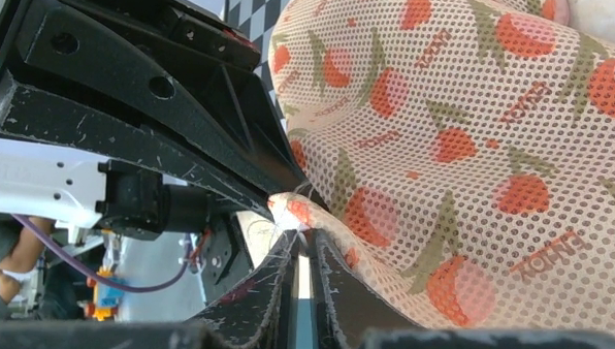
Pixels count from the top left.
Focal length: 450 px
depth reading for the spot at pixel (313, 181): 193 mm
further back: the spot at pixel (212, 67) or the spot at pixel (88, 170): the spot at pixel (88, 170)
true distance the spot at pixel (88, 170) to the spot at pixel (584, 262): 484 mm
the spot at pixel (584, 262)/the spot at pixel (134, 92) farther from lens: the spot at pixel (134, 92)
range to the spot at pixel (614, 215): 134 mm
distance from camera to the spot at pixel (527, 252): 140 mm
